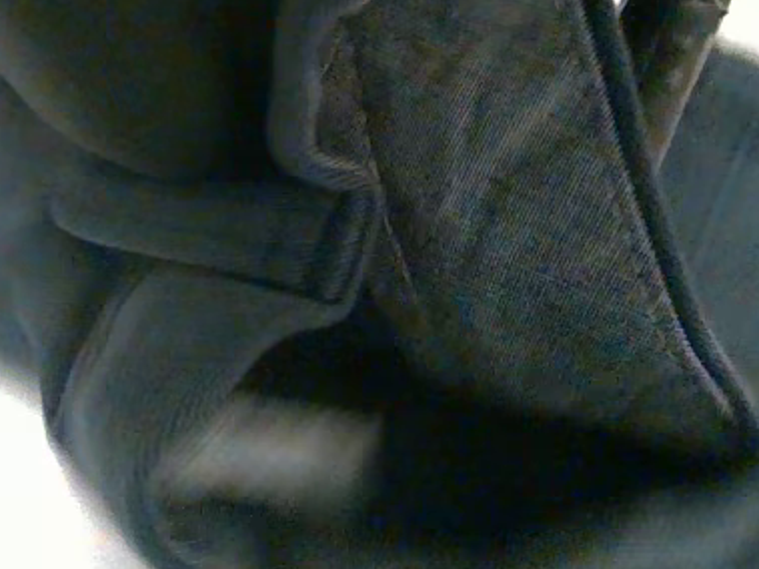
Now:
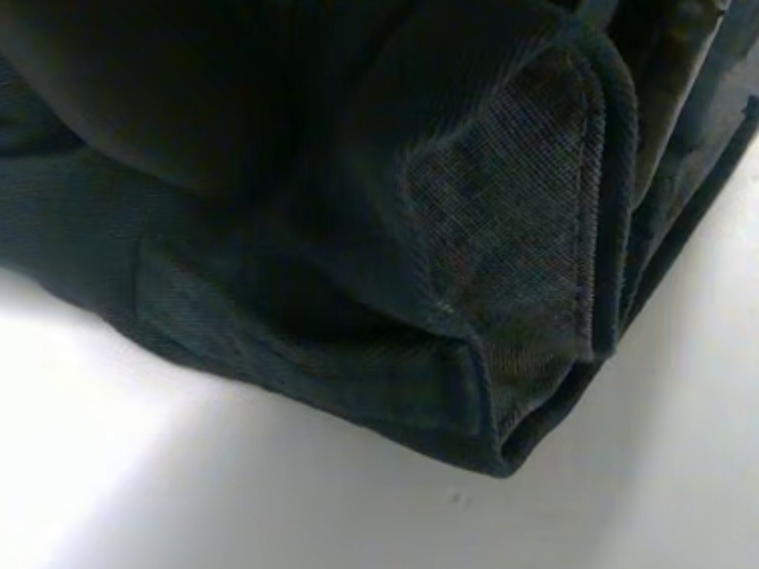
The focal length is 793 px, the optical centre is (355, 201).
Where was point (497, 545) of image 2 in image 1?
out of view
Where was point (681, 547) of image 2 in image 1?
out of view
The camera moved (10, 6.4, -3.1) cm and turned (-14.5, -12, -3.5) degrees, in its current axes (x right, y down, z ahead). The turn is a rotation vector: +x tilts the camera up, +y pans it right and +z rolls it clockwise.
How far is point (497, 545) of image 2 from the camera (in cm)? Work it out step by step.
Same point in image 1: out of view, so can't triangulate
Depth by eye ≈ 10.9 cm
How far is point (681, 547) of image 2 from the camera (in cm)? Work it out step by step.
Same point in image 1: out of view, so can't triangulate
Depth by eye ≈ 11.3 cm
